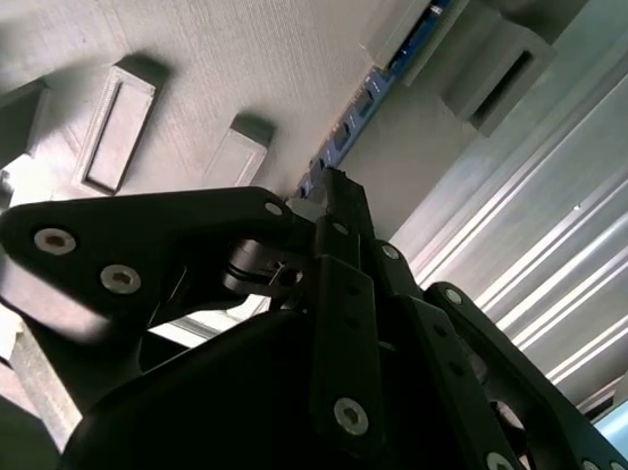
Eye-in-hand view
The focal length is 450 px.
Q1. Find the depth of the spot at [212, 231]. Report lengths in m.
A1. Roughly 0.099 m

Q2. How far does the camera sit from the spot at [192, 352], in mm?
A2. Roughly 75 mm

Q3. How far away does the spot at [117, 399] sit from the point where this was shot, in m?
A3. Roughly 0.061 m

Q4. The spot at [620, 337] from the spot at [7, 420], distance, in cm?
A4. Roughly 186.9 cm

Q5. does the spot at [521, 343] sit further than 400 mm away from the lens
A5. No

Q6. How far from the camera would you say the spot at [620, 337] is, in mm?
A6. Roughly 259 mm

